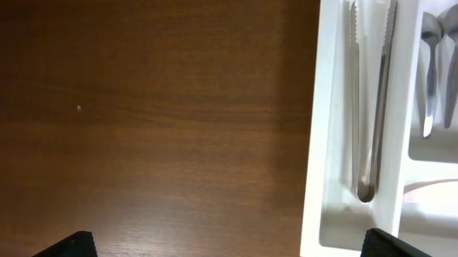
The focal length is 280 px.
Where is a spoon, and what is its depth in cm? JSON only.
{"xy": [432, 28], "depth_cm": 30.2}
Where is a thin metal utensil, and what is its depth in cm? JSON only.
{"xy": [368, 187], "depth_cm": 33.4}
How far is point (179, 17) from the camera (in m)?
0.369
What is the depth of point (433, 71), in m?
0.309
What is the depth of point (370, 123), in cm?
32.9
